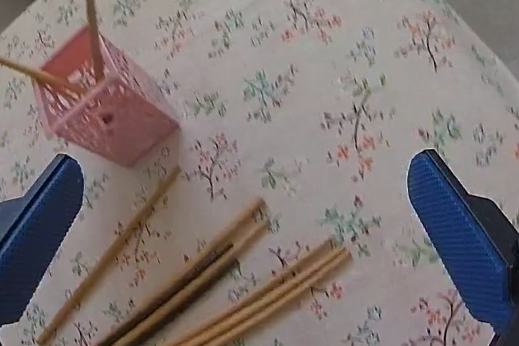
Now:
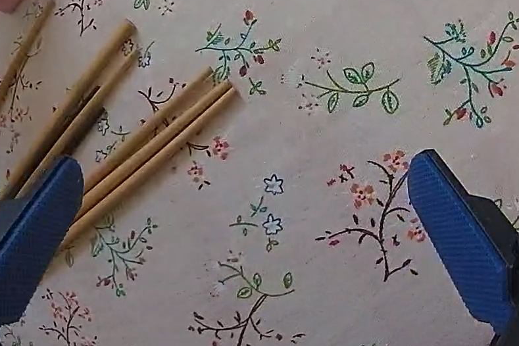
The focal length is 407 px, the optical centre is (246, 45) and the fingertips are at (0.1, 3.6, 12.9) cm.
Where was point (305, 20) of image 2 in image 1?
[397, 204]
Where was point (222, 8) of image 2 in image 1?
[336, 193]
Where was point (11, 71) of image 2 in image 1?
[136, 219]
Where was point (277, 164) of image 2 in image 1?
[377, 299]
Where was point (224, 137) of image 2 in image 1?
[339, 284]
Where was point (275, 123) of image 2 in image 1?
[376, 274]
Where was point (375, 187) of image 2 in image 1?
[442, 311]
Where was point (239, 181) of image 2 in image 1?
[350, 312]
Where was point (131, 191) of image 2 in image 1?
[262, 321]
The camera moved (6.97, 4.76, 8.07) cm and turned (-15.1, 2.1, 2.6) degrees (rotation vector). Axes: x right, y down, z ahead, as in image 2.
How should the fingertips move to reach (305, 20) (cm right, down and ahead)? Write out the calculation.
In image 1: (397, 204)
Lens distortion: too large to triangulate
Estimated depth ≈ 19.2 cm
Right of the camera = (x − centre x) × depth / focal length = (305 − 246) × 19.2 / 407 = 2.8 cm
Down from the camera = (y − centre y) × depth / focal length = (20 − 45) × 19.2 / 407 = -1.2 cm
From the fingertips = (right, down, depth) − fingertips = (2.8, -1.2, 19.2) − (0.1, 3.6, 12.9) = (2.7, -4.8, 6.3) cm
Between the fingers? no
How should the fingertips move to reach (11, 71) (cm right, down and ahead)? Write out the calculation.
In image 1: (136, 219)
Lens distortion: too large to triangulate
Estimated depth ≈ 25.9 cm
Right of the camera ≈ -17.0 cm
Down from the camera ≈ 1.8 cm
From the fingertips = (right, down, depth) − fingertips = (-17.0, 1.8, 25.9) − (0.1, 3.6, 12.9) = (-17.1, -1.8, 13.0) cm
Between the fingers? no
